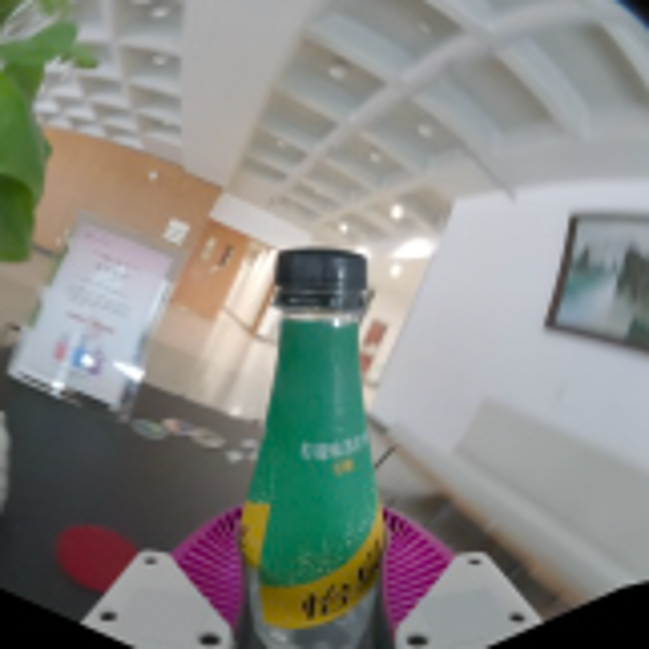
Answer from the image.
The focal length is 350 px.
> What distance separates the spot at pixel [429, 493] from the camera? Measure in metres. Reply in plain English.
The spot at pixel [429, 493] lies at roughly 2.24 m from the camera.
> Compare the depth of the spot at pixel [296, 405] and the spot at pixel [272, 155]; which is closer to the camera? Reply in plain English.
Checking the spot at pixel [296, 405] against the spot at pixel [272, 155], the one with less depth is the spot at pixel [296, 405].
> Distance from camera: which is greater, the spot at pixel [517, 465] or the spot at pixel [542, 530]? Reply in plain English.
Of the spot at pixel [517, 465] and the spot at pixel [542, 530], the one farther from the camera is the spot at pixel [517, 465].
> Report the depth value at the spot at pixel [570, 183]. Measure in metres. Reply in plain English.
The estimated depth of the spot at pixel [570, 183] from the camera is 2.51 m.
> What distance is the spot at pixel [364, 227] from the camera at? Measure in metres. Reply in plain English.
Along the camera's viewing axis, the spot at pixel [364, 227] is 6.74 m out.
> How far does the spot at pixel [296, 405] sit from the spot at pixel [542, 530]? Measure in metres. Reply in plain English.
Taking depth into account, the spot at pixel [542, 530] and the spot at pixel [296, 405] are 1.41 m apart.
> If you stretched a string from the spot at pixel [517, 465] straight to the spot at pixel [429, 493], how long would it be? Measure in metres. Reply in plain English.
In the real scene, the spot at pixel [517, 465] and the spot at pixel [429, 493] are separated by 0.71 m, point to point.
